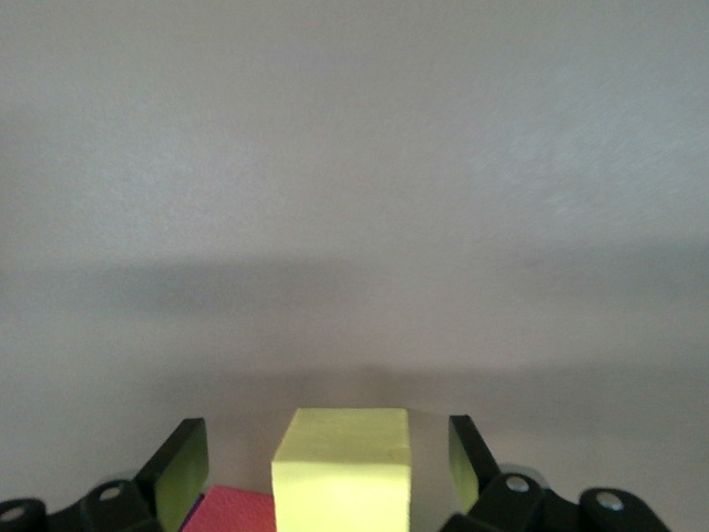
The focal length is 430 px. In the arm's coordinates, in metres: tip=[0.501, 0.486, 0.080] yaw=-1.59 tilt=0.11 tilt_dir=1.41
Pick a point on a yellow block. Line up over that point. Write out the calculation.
Yellow block: at (343, 468)
Spot straight below the gripper: (352, 359)
Gap right in the picture ~ 0.004 m
Gap up in the picture ~ -0.028 m
Picture right, in the arm's axes = (cos(yaw), sin(yaw)) = (cos(-1.59), sin(-1.59)) = (-0.019, -1.000)
Picture up, in the arm's axes = (-sin(yaw), cos(yaw)) = (1.000, -0.019)
Move = gap right * picture right + gap up * picture up = 0.004 * (-0.019, -1.000) + (-0.028) * (1.000, -0.019) = (-0.028, -0.003) m
New position = tip + move = (0.501, 0.486) + (-0.028, -0.003) = (0.473, 0.483) m
Distance to move = sqrt((-0.028)**2 + (-0.003)**2) = 0.028 m
Lined up before the move (within 0.02 m)? 0.028 >= 0.02, so no
